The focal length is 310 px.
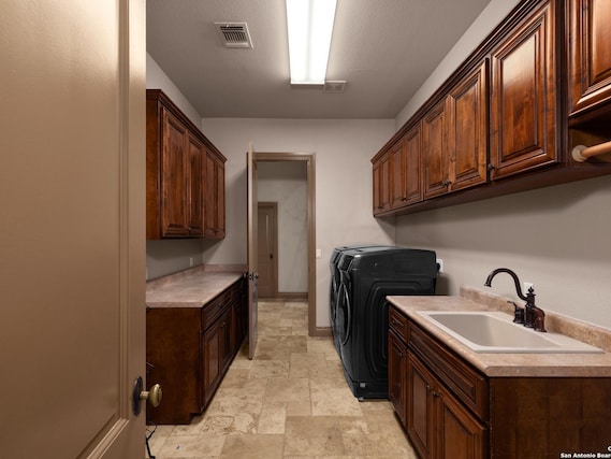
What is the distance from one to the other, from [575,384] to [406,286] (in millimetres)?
1510

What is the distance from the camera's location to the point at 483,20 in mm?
2197

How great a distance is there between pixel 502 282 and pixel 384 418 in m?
1.32

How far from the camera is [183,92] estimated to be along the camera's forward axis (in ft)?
11.2

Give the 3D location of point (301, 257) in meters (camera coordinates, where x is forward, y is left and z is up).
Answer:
(6.67, 0.09, -0.60)

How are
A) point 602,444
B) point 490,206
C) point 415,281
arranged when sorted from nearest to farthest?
point 602,444 → point 490,206 → point 415,281

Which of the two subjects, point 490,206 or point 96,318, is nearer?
point 96,318

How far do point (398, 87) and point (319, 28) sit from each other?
1.36 meters

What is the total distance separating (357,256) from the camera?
105 inches

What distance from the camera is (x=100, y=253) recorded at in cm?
65

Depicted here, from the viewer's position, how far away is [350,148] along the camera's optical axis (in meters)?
4.21

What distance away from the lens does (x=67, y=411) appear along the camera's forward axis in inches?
21.5

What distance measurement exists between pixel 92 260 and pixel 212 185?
3.02 metres

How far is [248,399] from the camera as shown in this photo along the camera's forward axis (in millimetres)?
2618

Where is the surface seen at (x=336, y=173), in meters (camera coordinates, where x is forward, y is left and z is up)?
(4.20, -0.42, 0.75)

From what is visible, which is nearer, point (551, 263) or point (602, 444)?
point (602, 444)

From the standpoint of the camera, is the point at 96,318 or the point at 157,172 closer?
the point at 96,318

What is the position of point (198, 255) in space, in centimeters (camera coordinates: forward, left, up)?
(396, 136, -33)

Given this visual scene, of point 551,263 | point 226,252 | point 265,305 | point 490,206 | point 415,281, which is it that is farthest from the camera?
point 265,305

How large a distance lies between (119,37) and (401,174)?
2.60 m

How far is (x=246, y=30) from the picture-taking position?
7.84 feet

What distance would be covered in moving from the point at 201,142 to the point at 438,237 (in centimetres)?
251

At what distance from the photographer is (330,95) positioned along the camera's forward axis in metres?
3.48
